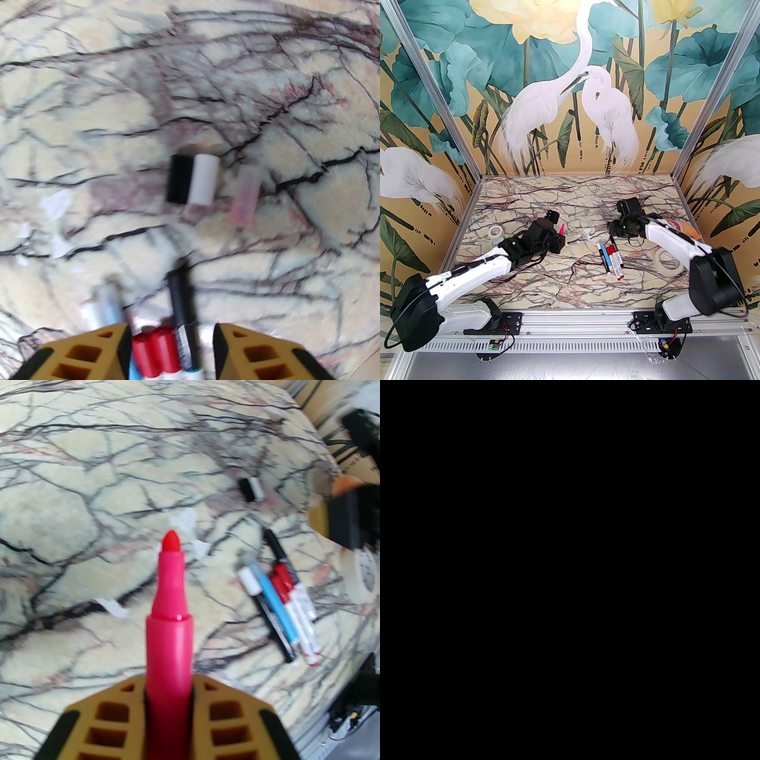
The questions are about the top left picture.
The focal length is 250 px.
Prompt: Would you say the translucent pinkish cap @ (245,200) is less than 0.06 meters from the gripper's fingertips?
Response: No

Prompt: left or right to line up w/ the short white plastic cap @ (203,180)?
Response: Right

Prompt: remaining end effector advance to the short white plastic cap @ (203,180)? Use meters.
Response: ~0.082 meters

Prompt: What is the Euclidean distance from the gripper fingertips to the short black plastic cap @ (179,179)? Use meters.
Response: ~0.088 meters

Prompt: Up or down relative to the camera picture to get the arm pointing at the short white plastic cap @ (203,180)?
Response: Up

